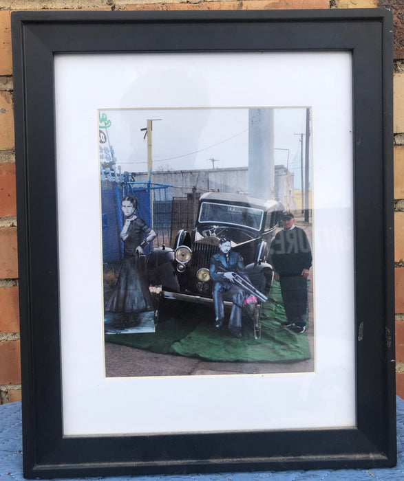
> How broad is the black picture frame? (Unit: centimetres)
34.7 centimeters
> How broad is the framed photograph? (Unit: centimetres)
35.1 centimeters
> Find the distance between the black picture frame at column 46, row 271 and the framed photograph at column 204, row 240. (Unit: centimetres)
15.1 centimeters
